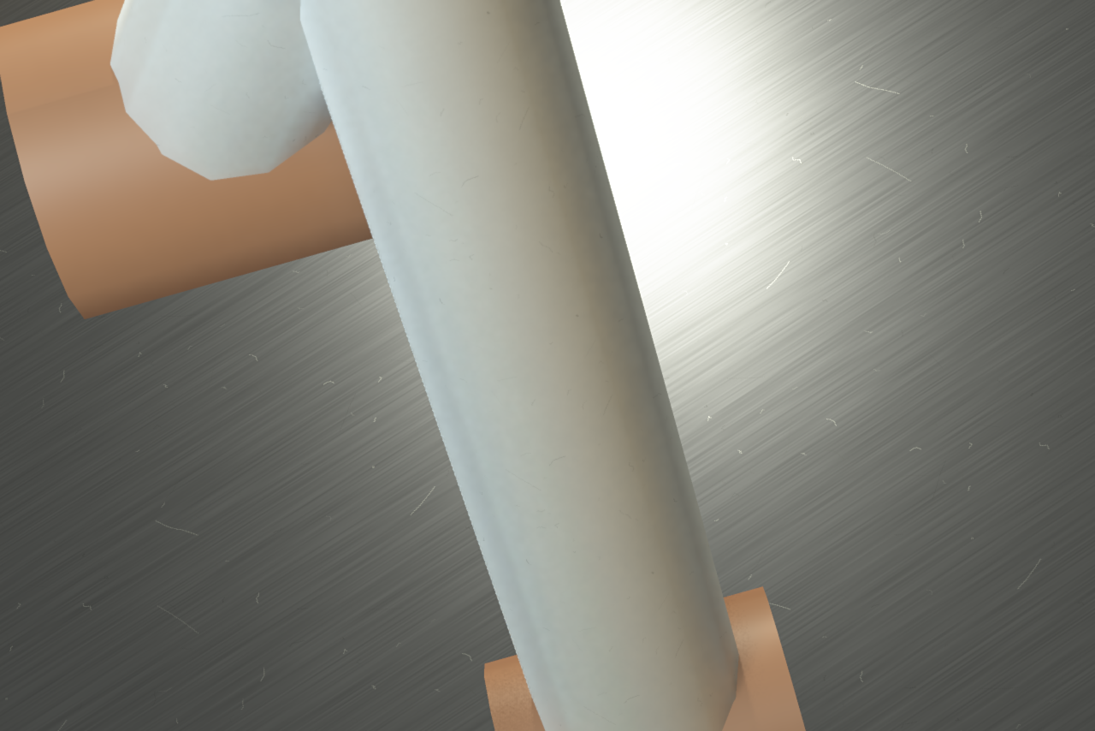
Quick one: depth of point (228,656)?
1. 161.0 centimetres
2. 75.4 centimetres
1
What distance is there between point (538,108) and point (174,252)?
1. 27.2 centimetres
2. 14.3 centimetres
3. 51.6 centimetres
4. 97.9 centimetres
2
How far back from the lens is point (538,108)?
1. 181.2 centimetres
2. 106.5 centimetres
2
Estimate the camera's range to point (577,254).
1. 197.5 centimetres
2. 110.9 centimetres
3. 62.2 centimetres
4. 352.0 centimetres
2
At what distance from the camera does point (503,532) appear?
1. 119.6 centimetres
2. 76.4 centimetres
1
